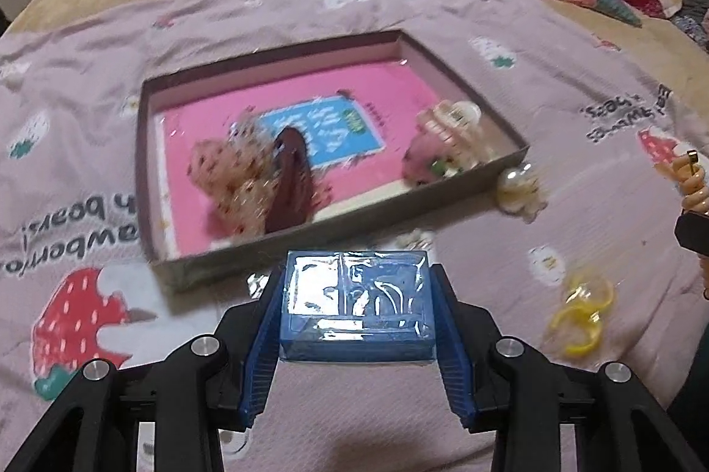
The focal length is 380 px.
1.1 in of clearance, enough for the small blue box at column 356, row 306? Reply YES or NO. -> NO.
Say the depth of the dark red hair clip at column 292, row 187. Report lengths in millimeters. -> 264 mm.
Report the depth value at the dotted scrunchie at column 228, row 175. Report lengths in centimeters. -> 25.7 cm.
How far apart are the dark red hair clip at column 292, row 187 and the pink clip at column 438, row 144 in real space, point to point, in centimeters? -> 11.9 cm.
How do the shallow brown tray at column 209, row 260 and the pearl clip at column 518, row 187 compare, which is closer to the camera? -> The shallow brown tray.
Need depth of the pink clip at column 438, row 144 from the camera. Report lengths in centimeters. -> 29.3 cm.
